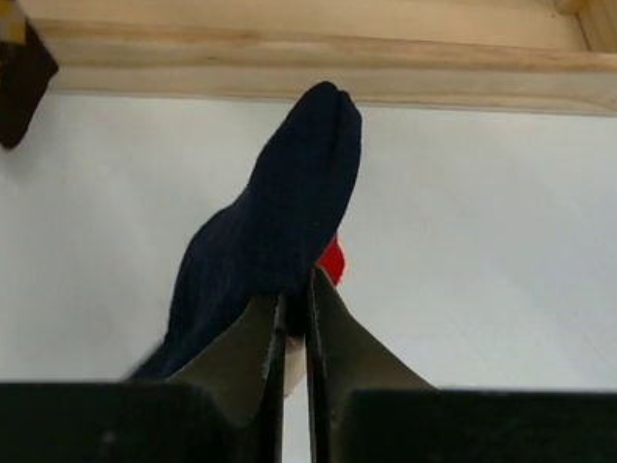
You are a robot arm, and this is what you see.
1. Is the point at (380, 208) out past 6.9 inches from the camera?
Yep.
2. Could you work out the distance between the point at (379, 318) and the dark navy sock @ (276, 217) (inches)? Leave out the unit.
9.2
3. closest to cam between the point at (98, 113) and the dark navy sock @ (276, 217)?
dark navy sock @ (276, 217)
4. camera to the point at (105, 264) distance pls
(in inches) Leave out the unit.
13.5
